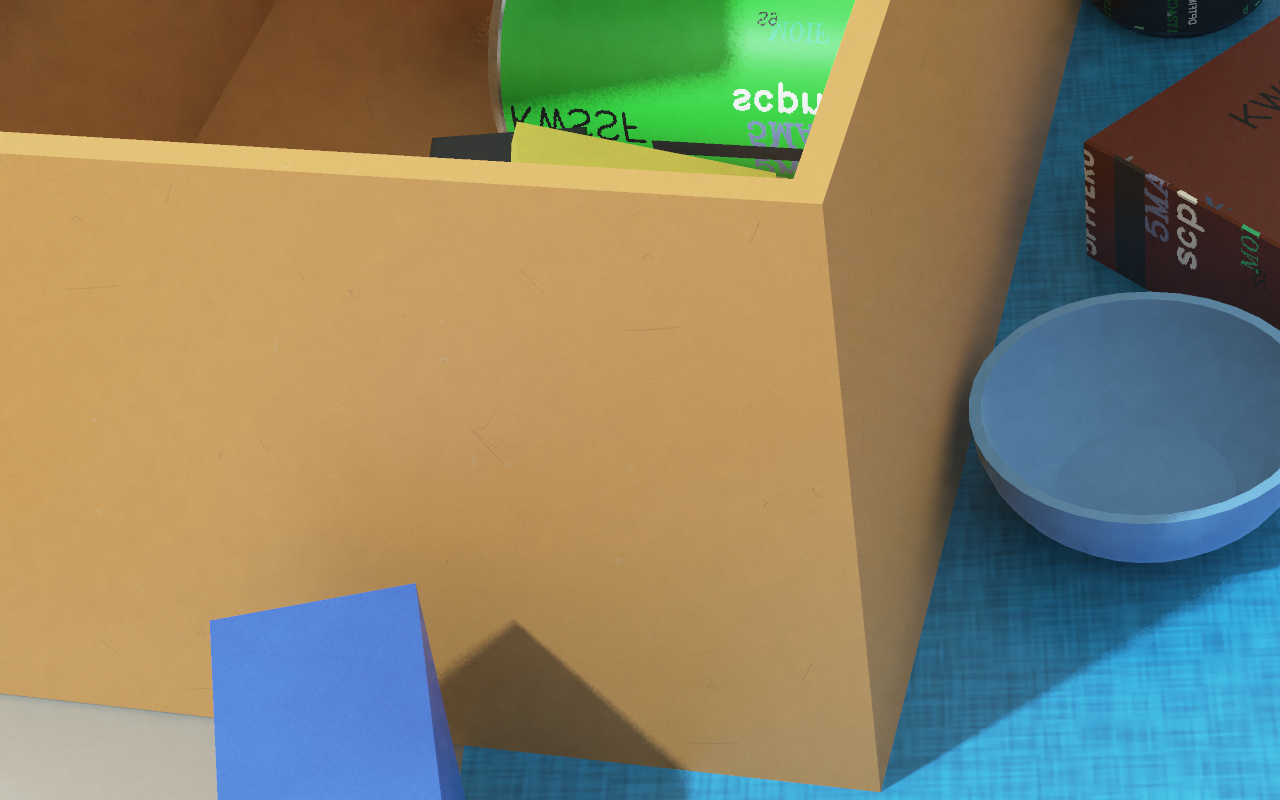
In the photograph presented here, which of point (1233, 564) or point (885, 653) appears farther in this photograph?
point (1233, 564)

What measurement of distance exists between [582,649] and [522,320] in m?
0.10

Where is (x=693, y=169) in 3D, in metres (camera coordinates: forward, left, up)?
(0.757, -0.013, 0.057)

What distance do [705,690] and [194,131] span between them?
12.21 inches

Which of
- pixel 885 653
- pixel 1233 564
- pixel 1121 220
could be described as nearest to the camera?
pixel 885 653

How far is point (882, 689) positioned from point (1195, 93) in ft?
0.71

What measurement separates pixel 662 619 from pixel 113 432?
129 millimetres

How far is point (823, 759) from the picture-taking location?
0.70 m

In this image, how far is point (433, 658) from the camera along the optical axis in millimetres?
711

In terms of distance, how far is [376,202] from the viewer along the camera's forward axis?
621 millimetres

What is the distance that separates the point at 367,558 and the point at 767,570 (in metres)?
0.09

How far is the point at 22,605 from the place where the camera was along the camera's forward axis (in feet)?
2.42

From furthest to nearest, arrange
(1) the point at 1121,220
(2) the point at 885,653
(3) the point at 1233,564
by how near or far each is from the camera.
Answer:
(1) the point at 1121,220 → (3) the point at 1233,564 → (2) the point at 885,653

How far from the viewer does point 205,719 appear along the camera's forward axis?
0.75 metres

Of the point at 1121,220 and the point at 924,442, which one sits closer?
the point at 924,442

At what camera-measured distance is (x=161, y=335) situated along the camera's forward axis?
66.2 centimetres

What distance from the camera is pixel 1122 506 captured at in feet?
2.49

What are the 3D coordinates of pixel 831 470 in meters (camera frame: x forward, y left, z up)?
(0.639, -0.040, -0.015)

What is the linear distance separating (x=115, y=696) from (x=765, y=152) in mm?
234

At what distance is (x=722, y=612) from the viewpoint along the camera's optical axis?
26.63 inches

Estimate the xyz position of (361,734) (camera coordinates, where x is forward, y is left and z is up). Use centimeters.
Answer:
(63.8, 5.8, -6.9)

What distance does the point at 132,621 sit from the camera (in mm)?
730
